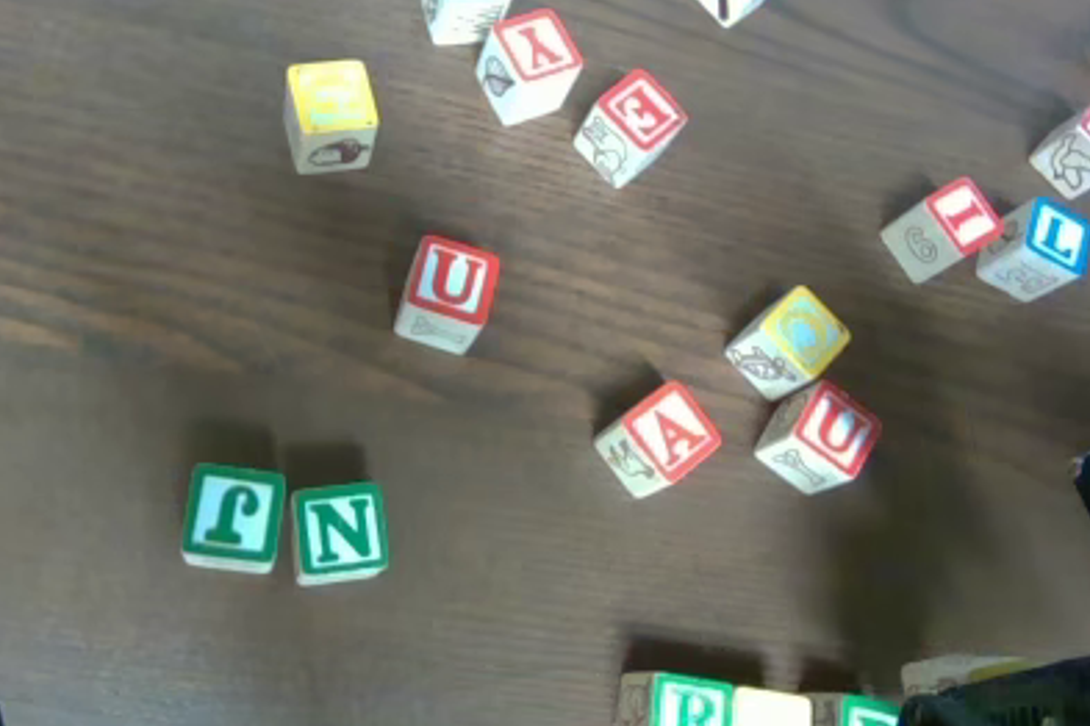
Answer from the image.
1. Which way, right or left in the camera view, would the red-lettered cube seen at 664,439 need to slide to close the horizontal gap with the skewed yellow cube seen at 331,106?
left
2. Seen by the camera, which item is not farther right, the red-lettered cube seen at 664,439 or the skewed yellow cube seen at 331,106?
the skewed yellow cube
